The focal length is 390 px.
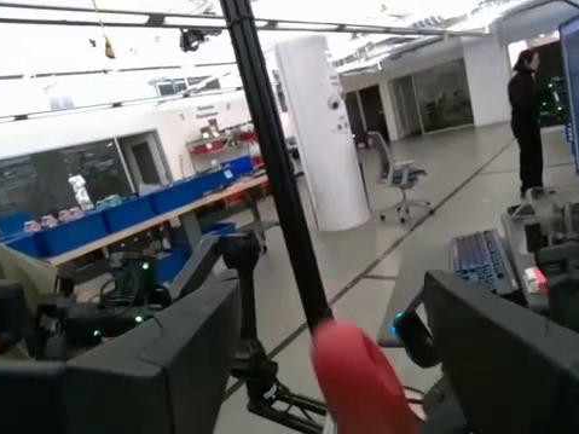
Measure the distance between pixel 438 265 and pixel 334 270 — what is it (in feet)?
8.292

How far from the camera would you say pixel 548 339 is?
65 mm

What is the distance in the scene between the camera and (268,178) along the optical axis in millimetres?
611

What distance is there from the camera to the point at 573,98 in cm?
100.9

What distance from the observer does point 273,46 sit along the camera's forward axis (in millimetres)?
4264

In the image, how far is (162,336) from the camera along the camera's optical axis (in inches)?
2.62

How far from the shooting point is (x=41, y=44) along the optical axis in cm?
431.0

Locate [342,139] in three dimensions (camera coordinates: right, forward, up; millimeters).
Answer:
(610, 4440, 882)

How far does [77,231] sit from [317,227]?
2.889 metres

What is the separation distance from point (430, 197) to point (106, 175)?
13.990 ft

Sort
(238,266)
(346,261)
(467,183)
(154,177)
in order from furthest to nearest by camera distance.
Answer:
1. (154,177)
2. (467,183)
3. (346,261)
4. (238,266)

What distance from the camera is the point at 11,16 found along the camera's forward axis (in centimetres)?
246.5

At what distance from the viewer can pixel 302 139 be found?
14.779 ft

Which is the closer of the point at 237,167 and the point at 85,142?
the point at 237,167

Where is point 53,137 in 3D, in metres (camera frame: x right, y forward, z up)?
(-2.987, 4.990, 1.013)

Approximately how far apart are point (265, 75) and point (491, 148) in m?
6.050

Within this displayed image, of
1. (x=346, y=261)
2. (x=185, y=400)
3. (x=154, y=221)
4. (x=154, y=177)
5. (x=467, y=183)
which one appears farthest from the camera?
(x=154, y=177)

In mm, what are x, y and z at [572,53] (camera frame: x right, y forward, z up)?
(714, 958, 412)

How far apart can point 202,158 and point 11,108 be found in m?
2.361

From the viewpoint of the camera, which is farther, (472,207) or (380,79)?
(380,79)

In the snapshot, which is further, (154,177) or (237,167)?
(154,177)

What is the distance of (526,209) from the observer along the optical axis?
1.155 m
